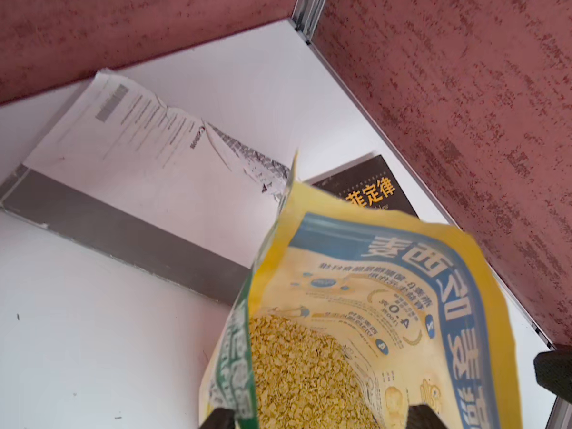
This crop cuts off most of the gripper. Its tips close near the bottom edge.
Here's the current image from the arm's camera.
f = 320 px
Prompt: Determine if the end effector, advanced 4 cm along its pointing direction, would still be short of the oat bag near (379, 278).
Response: Yep

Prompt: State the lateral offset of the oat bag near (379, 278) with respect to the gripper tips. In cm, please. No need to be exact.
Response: Right 3 cm

